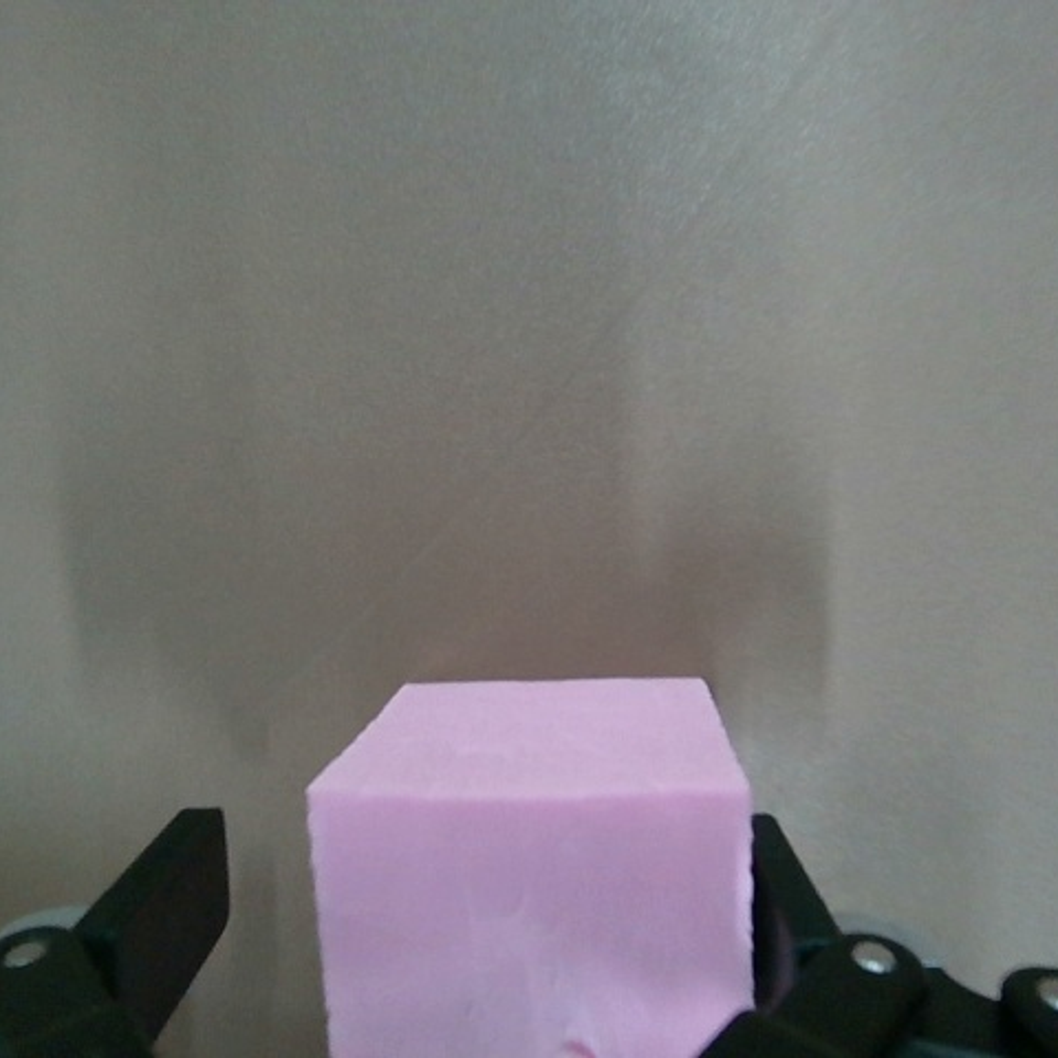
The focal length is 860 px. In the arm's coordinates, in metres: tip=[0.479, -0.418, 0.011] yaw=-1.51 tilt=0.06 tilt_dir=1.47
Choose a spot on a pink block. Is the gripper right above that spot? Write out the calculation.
Pink block: pixel (532, 847)
Where the gripper would land: (478, 861)
Offset right in the picture ~ 0.013 m
Offset up in the picture ~ 0.023 m
Picture right, in the arm's axes = (cos(yaw), sin(yaw)) = (cos(-1.51), sin(-1.51)) = (0.061, -0.998)
Picture up, in the arm's axes = (-sin(yaw), cos(yaw)) = (0.998, 0.061)
Move = offset right * picture right + offset up * picture up = 0.013 * (0.061, -0.998) + 0.023 * (0.998, 0.061) = (0.024, -0.012) m
New position = tip + move = (0.479, -0.418) + (0.024, -0.012) = (0.503, -0.430) m
Distance to move = sqrt(0.024**2 + (-0.012)**2) = 0.027 m
Lined up (within 0.02 m)? 0.027 >= 0.02, so no
